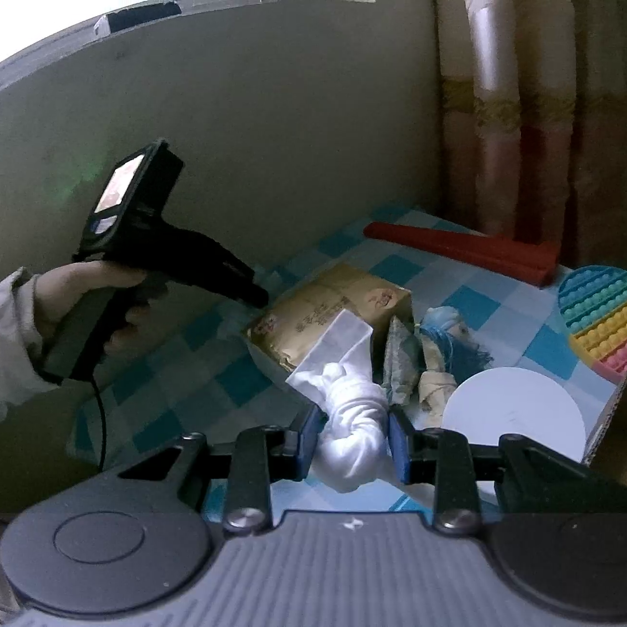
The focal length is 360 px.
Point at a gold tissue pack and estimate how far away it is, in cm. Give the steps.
Pixel: (332, 302)
Opposite edges: (245, 329), (411, 311)
Span in the image = √((411 − 245)² + (329 − 311)²) = 167 px
Actual span ≈ 15.0 cm
Distance = focal length × actual span / span in the image = 360 × 15.0 / 167 = 32.3 cm
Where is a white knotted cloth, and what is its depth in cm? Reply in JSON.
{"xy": [351, 410], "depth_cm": 14.7}
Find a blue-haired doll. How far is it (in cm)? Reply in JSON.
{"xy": [443, 352], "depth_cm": 29.5}
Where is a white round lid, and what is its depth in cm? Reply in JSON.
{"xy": [515, 415], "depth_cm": 20.4}
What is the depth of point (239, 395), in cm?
33.1
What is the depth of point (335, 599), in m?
0.042
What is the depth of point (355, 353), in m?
0.179
